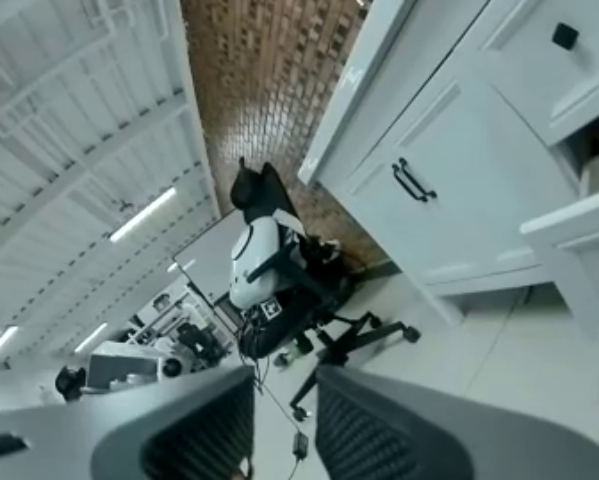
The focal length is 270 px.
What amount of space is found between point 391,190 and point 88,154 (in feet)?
10.003

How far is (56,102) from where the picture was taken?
1.574 meters

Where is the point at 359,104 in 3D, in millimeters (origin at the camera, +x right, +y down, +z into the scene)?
(140, -313, 575)

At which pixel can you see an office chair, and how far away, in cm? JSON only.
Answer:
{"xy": [282, 275], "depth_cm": 102.1}

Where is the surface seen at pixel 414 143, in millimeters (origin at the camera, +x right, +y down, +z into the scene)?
(253, -209, 544)

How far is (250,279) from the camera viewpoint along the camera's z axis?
95.3 centimetres

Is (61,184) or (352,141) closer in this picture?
(352,141)

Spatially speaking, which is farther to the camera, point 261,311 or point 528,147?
point 261,311

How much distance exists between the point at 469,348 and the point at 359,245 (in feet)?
4.402

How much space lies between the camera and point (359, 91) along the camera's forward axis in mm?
519

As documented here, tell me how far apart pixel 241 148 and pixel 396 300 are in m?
1.959

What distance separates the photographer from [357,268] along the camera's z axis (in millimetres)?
2316

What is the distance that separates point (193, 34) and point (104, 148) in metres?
1.586

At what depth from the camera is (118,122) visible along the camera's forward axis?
235.2cm

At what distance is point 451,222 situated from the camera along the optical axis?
61.5cm

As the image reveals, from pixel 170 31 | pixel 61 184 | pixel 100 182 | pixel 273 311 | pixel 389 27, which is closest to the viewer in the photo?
pixel 389 27

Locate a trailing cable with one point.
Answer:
[298, 443]

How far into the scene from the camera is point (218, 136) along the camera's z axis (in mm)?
2753

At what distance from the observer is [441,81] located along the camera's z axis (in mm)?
395
